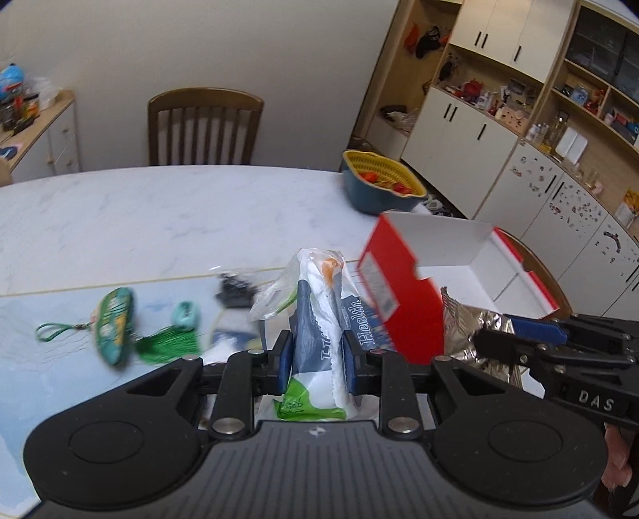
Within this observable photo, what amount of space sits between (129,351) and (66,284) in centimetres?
14.6

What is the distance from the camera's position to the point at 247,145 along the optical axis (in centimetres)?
112.9

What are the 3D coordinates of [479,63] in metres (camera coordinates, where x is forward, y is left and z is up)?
(1.900, -1.446, 1.819)

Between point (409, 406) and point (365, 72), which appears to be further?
point (365, 72)

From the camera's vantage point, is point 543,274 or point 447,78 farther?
point 447,78

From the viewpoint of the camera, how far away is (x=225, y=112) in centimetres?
102.6

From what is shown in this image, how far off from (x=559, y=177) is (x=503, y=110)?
793mm

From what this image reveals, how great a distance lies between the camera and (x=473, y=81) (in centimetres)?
203.9

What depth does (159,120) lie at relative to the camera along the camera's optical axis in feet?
2.96

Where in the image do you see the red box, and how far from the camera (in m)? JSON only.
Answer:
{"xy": [403, 296], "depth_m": 0.356}

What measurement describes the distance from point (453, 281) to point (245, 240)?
0.37 metres

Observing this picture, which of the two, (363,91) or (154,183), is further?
(363,91)

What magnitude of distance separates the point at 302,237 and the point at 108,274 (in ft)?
0.99

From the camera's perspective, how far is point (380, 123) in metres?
2.81

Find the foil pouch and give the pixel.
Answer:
(467,331)

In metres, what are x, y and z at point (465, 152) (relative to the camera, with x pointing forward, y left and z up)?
(2.009, -1.161, 0.900)

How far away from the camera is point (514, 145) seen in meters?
1.62

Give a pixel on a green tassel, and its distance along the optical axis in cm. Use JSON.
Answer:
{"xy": [168, 347], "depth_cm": 28.5}

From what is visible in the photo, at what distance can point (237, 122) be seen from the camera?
106.3cm

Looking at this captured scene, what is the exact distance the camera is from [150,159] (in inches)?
38.26
